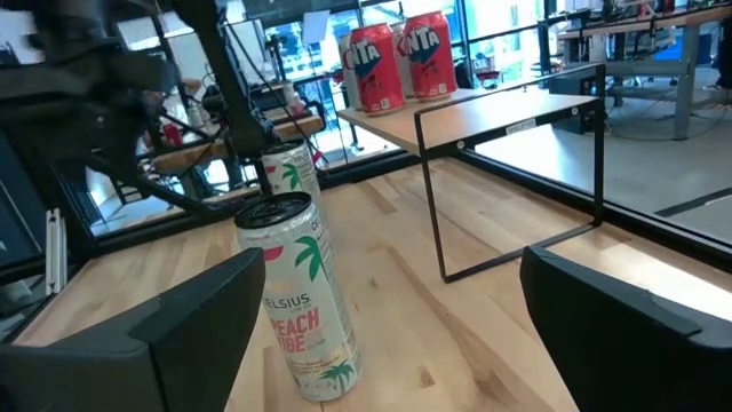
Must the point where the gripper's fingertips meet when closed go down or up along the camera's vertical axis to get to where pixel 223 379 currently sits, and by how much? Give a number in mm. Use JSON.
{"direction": "down", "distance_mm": 20}

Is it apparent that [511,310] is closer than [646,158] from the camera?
Yes

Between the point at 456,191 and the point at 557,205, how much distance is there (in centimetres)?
15.9

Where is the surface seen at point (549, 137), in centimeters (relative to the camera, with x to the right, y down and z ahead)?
(164.7, -57.1, 320.6)

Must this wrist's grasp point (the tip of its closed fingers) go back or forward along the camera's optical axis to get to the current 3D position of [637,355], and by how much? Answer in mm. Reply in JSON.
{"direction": "back", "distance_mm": 38}

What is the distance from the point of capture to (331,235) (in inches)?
22.04

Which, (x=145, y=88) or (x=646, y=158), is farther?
(x=646, y=158)

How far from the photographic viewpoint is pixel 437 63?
0.537 m

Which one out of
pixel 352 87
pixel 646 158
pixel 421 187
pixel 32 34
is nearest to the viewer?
pixel 32 34

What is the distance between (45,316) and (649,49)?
4.337 metres

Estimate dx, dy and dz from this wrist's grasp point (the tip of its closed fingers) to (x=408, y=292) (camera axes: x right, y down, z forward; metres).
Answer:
(0.039, 0.075, 0.279)

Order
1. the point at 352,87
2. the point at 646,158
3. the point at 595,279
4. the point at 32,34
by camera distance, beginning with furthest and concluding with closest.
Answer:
the point at 646,158 → the point at 352,87 → the point at 32,34 → the point at 595,279

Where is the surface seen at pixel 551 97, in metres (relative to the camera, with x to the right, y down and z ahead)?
(0.205, -0.113, 0.394)

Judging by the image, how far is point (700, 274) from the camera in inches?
12.59

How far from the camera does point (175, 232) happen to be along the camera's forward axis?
2.379 feet

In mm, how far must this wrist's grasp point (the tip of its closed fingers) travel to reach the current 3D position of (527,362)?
229

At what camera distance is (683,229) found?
0.360 meters

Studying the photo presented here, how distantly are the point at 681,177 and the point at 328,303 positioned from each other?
2.771 m

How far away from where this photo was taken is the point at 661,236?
37.1 cm

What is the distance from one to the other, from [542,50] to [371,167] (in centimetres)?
335.7

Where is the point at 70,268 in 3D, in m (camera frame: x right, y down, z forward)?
(-0.531, 0.119, 0.663)

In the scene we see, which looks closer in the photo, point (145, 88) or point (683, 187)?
point (145, 88)

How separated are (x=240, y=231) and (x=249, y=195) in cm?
58.4

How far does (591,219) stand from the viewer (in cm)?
43.8

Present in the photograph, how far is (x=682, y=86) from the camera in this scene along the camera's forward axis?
2.681m

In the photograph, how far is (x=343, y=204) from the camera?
66.9cm

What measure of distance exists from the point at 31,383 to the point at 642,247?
0.461 metres
